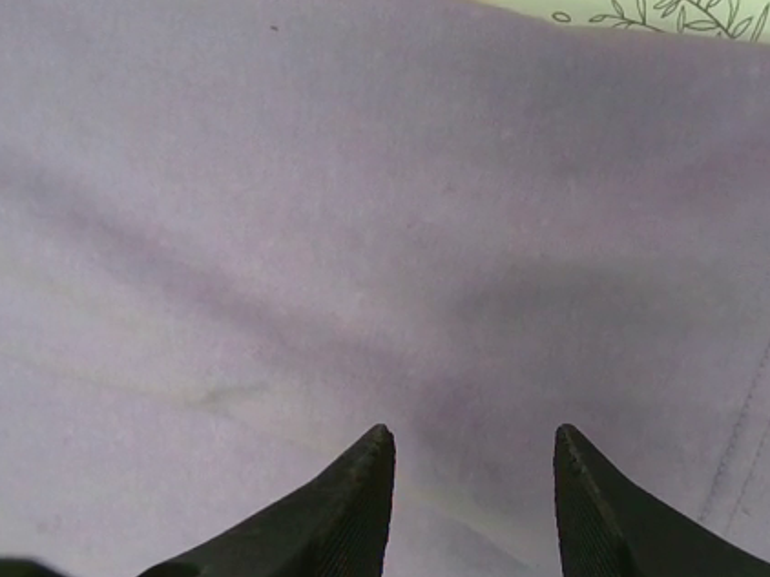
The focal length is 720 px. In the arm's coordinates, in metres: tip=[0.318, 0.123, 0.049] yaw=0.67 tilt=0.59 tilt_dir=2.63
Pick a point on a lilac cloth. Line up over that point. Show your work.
Lilac cloth: pixel (232, 212)
Going straight down, the gripper lands at: (509, 376)
Gap right in the picture ≈ -0.074 m
Gap up in the picture ≈ 0.038 m
Picture right, in the arm's axes = (cos(yaw), sin(yaw)) = (cos(0.67), sin(0.67)) = (0.784, 0.621)
Picture up, in the arm's axes = (-sin(yaw), cos(yaw)) = (-0.621, 0.784)
Move = gap right · picture right + gap up · picture up = -0.074 · (0.784, 0.621) + 0.038 · (-0.621, 0.784) = (-0.082, -0.016) m
Target = tip + move = (0.318, 0.123) + (-0.082, -0.016) = (0.236, 0.107) m
Distance to move = √((-0.082)² + (-0.016)²) = 0.084 m
Already lined up (within 0.02 m)? 0.084 ≥ 0.02, so no
